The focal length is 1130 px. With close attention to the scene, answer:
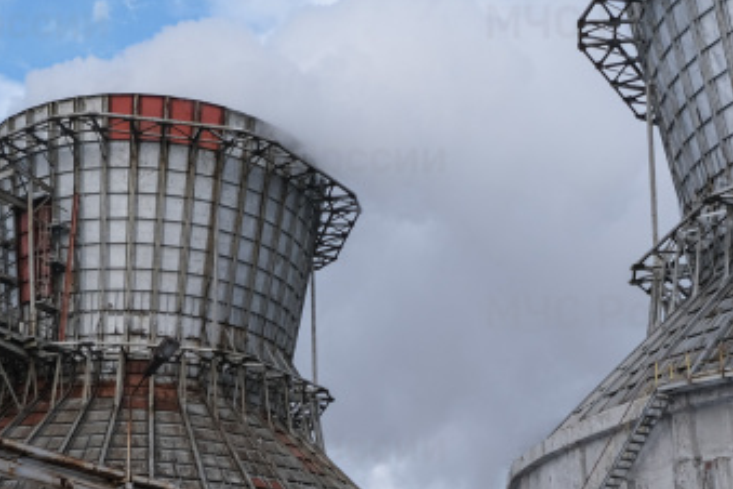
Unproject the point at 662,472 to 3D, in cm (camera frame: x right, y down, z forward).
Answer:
(733, 564, 2746)

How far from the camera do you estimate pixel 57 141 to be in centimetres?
4712

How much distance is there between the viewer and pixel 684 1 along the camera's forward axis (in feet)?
125

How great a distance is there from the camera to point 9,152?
4787cm

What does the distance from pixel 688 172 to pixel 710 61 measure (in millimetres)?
3650

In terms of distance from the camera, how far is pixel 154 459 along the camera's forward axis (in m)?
38.4

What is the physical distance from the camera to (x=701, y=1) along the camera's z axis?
37457mm

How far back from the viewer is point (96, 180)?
4652 cm

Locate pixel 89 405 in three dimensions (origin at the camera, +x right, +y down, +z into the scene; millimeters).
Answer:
(-10405, 6071, 42026)

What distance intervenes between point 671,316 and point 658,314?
141cm

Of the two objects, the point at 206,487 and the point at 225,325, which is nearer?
the point at 206,487

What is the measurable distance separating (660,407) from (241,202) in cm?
2470

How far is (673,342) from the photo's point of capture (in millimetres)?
31508

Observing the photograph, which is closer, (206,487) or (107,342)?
(206,487)

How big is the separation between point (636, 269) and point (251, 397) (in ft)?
55.4

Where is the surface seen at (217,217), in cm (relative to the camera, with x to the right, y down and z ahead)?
(-620, -105, 4732)

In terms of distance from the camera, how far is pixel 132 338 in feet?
146

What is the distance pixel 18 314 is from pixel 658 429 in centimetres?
2787

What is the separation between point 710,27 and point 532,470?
15.5 m

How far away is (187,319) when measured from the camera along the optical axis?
4565 centimetres
